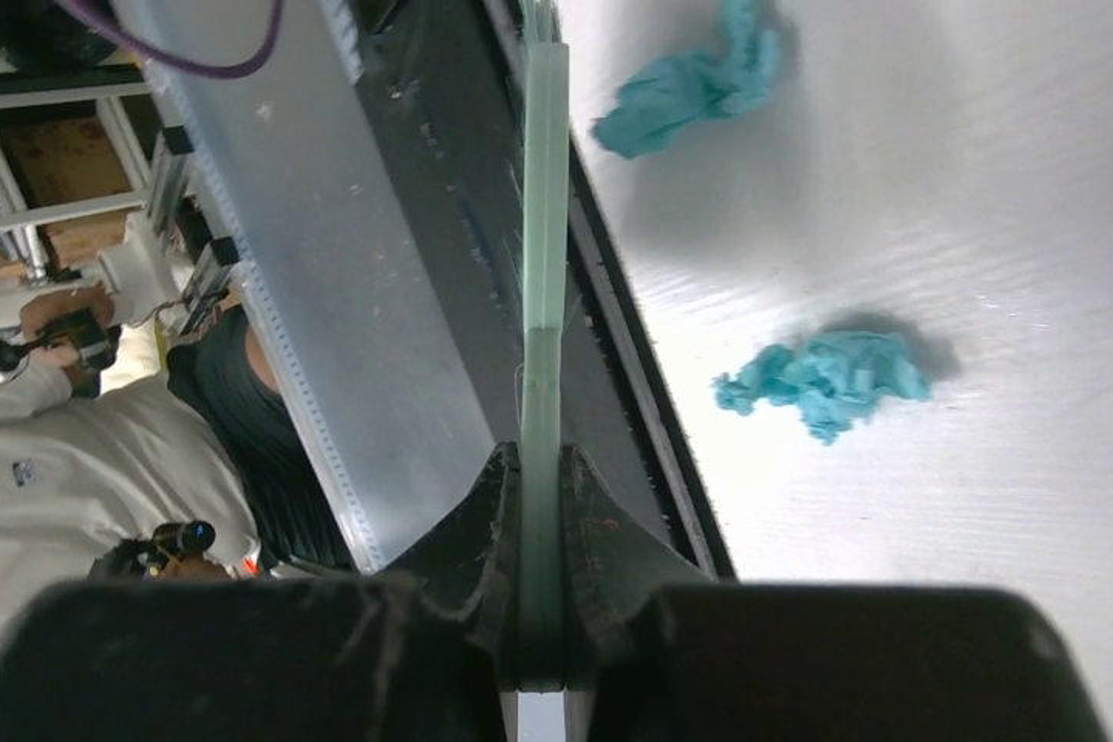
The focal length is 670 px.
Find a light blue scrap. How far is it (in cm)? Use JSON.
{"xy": [850, 367], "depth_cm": 20.8}
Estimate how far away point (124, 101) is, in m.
2.339
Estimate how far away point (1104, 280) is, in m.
0.165
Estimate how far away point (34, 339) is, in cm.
85.2
